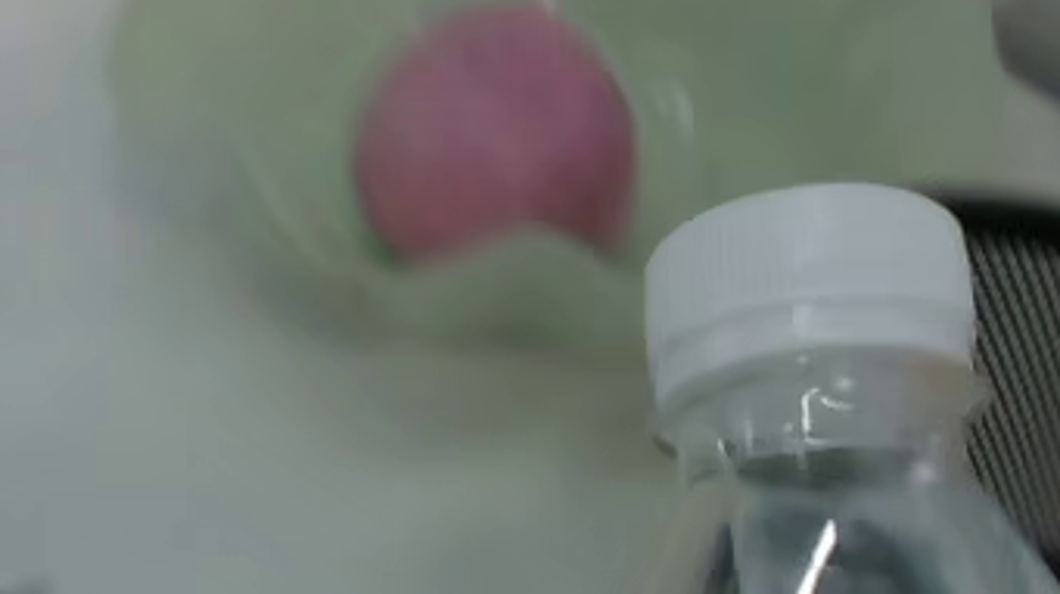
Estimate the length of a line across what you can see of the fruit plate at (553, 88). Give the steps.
True size: about 20.4 cm
Edges: (116, 88), (1002, 88)
Size in pixels = 1002 - 116 = 886 px
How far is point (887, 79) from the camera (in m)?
0.467
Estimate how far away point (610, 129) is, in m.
0.423
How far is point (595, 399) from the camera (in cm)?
42.7
